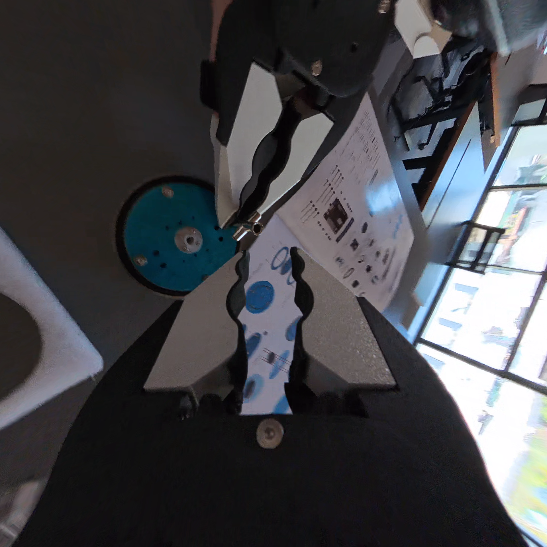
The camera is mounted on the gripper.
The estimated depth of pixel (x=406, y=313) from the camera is 10 ft.
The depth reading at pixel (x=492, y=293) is 9 ft.
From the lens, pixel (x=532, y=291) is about 8 ft away.
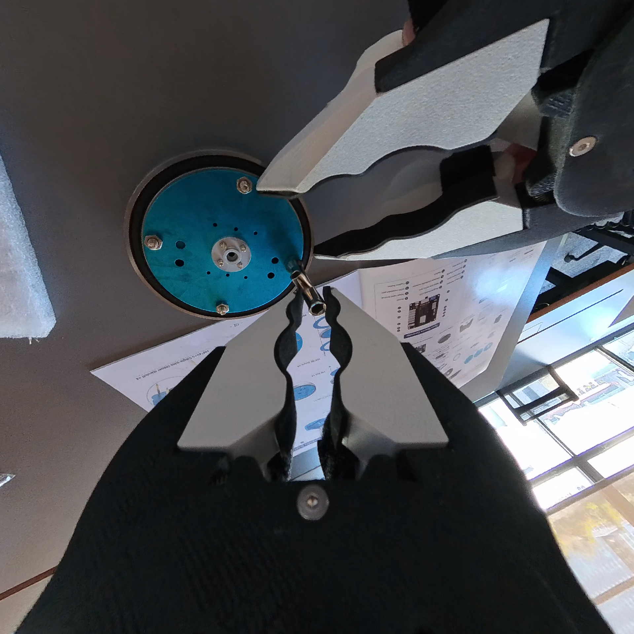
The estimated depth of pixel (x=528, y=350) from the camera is 5 ft.
